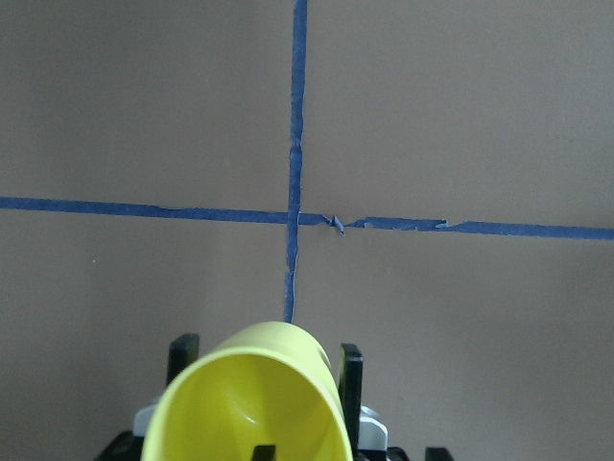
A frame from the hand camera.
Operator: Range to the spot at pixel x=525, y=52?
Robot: 33.0 cm.
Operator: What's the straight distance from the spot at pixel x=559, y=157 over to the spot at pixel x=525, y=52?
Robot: 8.6 cm.
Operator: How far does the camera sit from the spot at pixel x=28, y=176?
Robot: 35.5 cm.
